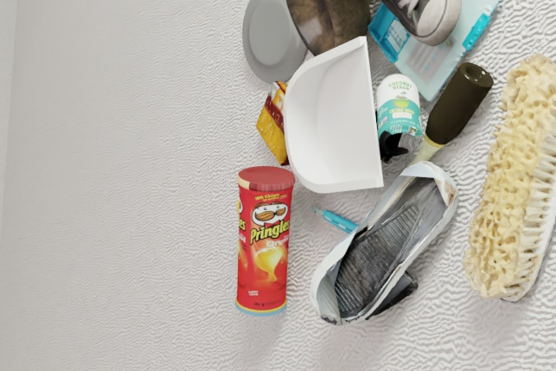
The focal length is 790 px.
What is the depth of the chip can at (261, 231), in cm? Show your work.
Edges: (266, 165), (264, 314)
Physical size across the line of sight ≈ 22.6 cm
Size in the image = sqrt((266 - 264)^2 + (314 - 165)^2) = 149 px
Distance = focal length * physical size / size in the image = 790 * 22.6 / 149 = 119.8 cm
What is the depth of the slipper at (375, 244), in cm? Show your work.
Edges: (451, 178), (323, 320)
Physical size across the line of sight ≈ 24.7 cm
Size in the image = sqrt((451 - 323)^2 + (320 - 178)^2) = 191 px
Distance = focal length * physical size / size in the image = 790 * 24.7 / 191 = 102.2 cm
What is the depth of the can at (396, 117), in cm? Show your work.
Edges: (392, 73), (403, 154)
Physical size across the line of sight ≈ 10.4 cm
Size in the image = sqrt((403 - 392)^2 + (154 - 73)^2) = 82 px
Distance = focal length * physical size / size in the image = 790 * 10.4 / 82 = 100.2 cm
